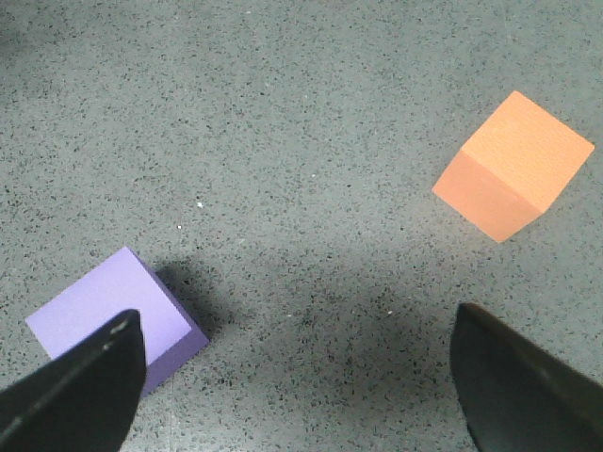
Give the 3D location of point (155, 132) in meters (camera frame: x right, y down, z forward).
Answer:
(-0.106, -0.062, 0.346)

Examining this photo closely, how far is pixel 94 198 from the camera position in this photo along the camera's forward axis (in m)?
0.326

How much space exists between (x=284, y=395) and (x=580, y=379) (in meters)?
0.227

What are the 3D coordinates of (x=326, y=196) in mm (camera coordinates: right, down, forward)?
(20, -13, 333)

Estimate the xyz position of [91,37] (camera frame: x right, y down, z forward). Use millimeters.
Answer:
(-165, -142, 374)

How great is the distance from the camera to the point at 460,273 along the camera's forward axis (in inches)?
12.45

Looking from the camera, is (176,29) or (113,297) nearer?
(113,297)

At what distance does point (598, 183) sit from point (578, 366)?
13.6 cm

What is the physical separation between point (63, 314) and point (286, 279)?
0.437ft

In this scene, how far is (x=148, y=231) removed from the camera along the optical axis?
1.045 ft

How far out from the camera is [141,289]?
0.803ft

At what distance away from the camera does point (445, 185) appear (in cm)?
32.0

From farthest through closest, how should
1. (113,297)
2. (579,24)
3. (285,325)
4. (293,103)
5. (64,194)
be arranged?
(579,24)
(293,103)
(64,194)
(285,325)
(113,297)

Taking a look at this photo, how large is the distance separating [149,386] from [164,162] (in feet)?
0.504

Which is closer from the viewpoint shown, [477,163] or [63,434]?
[63,434]

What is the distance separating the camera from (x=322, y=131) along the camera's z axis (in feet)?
1.154

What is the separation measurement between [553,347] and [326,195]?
17.8cm

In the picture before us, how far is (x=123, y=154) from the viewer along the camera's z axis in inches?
13.32

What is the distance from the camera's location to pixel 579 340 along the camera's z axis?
0.997 feet

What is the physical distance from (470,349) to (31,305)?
0.285 metres

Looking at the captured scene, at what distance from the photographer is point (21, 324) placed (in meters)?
0.294

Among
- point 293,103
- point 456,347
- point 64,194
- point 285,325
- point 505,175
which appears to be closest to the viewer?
point 456,347
